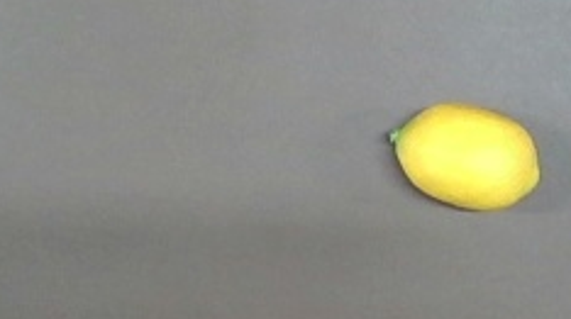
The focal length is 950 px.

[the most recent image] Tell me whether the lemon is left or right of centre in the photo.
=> Right
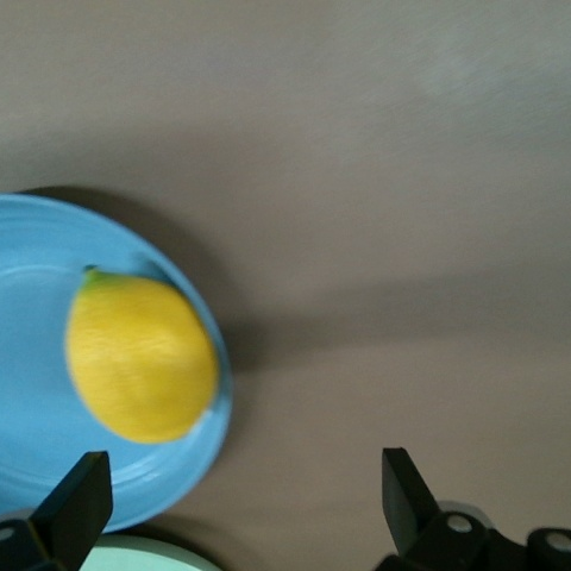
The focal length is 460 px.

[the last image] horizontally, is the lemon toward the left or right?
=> Left
